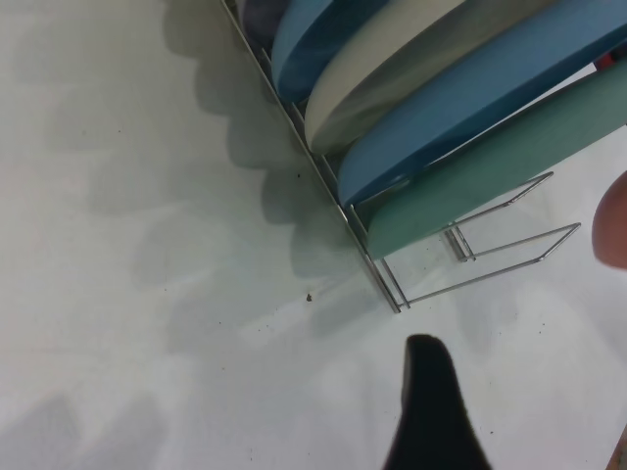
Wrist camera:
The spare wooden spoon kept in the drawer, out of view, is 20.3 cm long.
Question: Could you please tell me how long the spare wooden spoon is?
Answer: The spare wooden spoon is 20.3 cm long.

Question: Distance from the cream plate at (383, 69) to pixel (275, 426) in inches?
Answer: 7.0

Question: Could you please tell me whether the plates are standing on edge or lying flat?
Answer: Standing on edge

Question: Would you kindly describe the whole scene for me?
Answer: Several plates in blue, cream and green stand in a metal wire rack on a white surface. A blurry dark shape rises from the bottom edge, and a reddish rounded shape is partly visible at the right. Soft shadows fall across the surface to the left of the rack.

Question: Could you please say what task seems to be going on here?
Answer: Handling plates in a rack

